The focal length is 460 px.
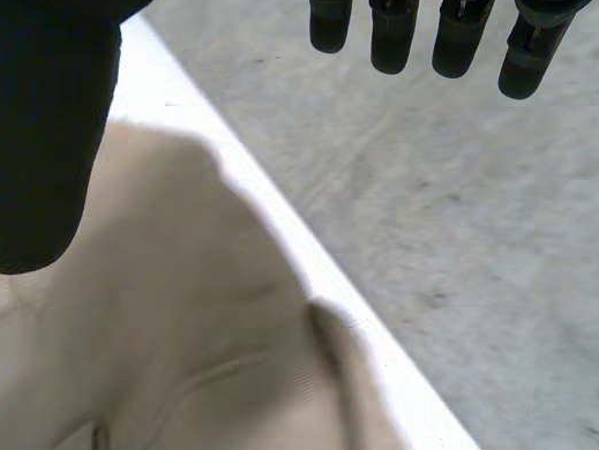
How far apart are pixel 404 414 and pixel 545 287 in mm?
205

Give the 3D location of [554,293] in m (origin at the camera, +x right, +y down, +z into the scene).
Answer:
(0.274, 0.074, 0.479)

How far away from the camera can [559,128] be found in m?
0.483

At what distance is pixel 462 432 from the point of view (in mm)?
505

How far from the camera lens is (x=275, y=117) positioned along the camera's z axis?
0.660 metres

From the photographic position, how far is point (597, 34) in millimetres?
467

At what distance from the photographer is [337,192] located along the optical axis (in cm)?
60.8

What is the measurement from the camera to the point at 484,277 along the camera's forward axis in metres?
0.514

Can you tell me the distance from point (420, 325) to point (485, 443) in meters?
0.147

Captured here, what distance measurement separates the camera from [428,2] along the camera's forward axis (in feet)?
1.823

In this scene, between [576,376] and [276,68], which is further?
[276,68]

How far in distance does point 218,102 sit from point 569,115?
0.480 metres

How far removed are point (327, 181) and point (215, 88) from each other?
0.821 ft

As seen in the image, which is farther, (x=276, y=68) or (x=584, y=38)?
(x=276, y=68)

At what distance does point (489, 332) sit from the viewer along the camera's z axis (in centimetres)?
50.9

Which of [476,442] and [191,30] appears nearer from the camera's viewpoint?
[476,442]

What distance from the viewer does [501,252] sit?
0.506 metres

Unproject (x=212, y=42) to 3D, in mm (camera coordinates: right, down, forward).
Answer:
(-136, -289, 723)

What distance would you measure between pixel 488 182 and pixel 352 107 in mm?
201

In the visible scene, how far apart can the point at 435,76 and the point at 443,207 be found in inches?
6.28

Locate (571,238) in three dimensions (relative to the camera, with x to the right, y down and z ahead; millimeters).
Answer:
(289, 14, 474)
